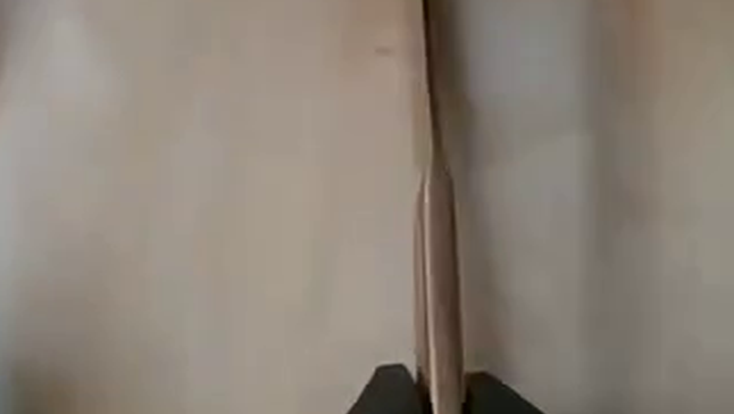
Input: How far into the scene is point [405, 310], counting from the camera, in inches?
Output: approximately 5.0in
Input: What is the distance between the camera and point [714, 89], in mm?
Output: approximately 124mm
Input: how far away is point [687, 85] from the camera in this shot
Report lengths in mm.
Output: approximately 126mm
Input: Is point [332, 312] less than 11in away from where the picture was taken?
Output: yes
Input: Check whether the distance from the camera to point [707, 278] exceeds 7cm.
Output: yes
